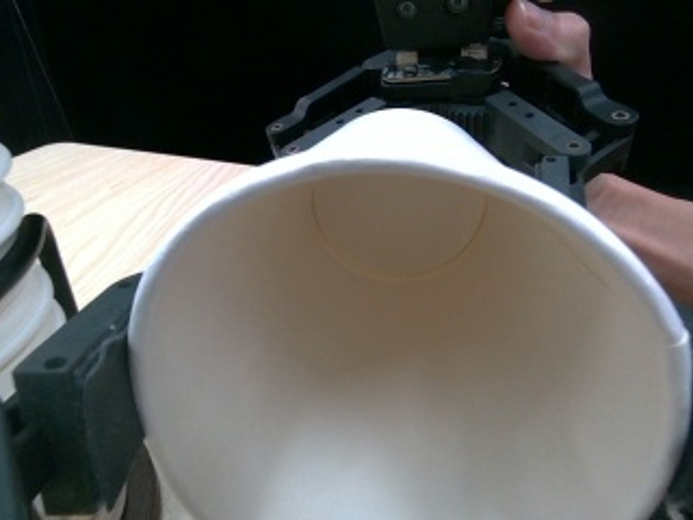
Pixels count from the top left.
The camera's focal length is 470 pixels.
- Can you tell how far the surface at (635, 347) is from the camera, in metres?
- 0.071 m
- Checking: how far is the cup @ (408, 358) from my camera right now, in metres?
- 0.123 m
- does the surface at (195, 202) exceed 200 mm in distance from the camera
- yes
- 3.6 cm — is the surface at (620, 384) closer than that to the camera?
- no
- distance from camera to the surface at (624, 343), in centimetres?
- 7.3 cm
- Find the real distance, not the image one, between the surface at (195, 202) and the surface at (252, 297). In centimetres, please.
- 37.9 cm
